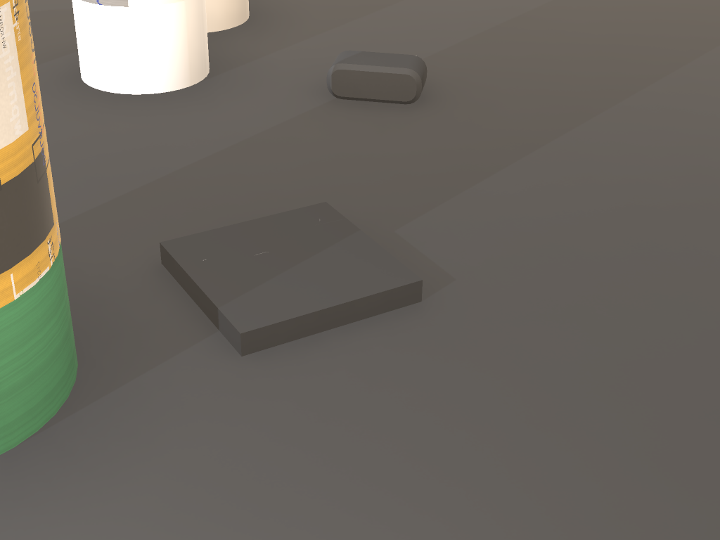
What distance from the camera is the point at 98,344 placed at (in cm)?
31.7

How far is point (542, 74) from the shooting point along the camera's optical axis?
522 mm

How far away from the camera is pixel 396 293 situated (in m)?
0.333

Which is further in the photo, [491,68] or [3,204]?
[491,68]

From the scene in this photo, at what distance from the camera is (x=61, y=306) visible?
28.6 cm

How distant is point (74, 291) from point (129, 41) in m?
0.173

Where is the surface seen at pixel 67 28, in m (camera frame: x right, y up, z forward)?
(-0.153, 0.127, 0.572)

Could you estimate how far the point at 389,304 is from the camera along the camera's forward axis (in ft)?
1.094

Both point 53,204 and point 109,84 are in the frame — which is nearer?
point 53,204

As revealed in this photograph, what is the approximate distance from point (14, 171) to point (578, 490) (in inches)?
6.06

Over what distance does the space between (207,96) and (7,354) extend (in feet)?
0.807

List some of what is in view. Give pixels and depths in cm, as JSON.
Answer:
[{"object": "tile", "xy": [288, 276], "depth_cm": 33.6}]

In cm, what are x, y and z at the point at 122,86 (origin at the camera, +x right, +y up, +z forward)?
(-10.7, 8.3, 48.9)

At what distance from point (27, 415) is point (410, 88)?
25.6 cm

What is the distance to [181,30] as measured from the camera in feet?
1.591

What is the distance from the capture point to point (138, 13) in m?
0.472

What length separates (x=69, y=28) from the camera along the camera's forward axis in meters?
0.572

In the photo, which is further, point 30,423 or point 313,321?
point 313,321
